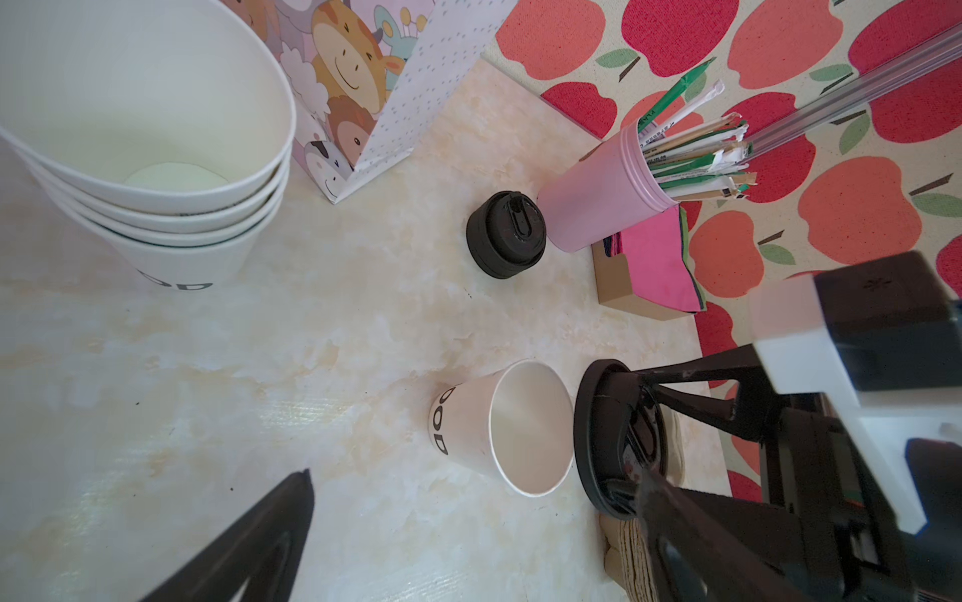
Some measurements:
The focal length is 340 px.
<question>After a 180-degree roll of the camera about its lens axis, is the white paper cup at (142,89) pictured to the right or left of the pink tumbler?</question>
<answer>right</answer>
<question>Which side of the white paper cup, left or right in the camera view, faces away from the pink tumbler?</question>
<answer>left</answer>
<question>With focus locked on the white paper cup, does the pink tumbler sit behind the focus or in front of the focus?</question>
<answer>behind the focus</answer>
<question>Suppose you list the objects from nearest to farthest relative to the camera. Is the white paper cup listed later than the pink tumbler?</question>
<answer>no</answer>
